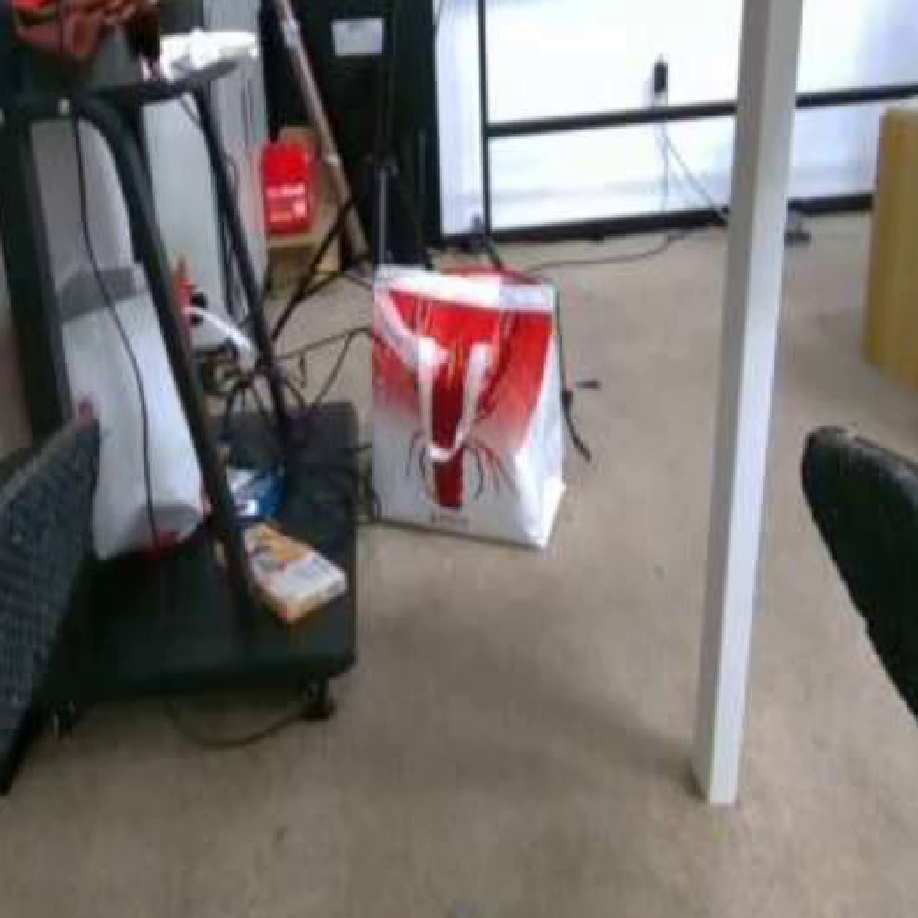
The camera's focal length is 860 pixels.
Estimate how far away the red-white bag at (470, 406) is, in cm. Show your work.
Physical span ≈ 29.3 cm
Opposite edges: (373, 404), (561, 409)
Span in pixels = √((561 - 373)² + (409 - 404)²) = 188 px
Depth = focal length × physical span / span in pixels = 860 × 29.3 / 188 = 134.0 cm
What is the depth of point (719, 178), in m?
2.873
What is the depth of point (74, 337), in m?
1.066
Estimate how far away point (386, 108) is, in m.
2.658
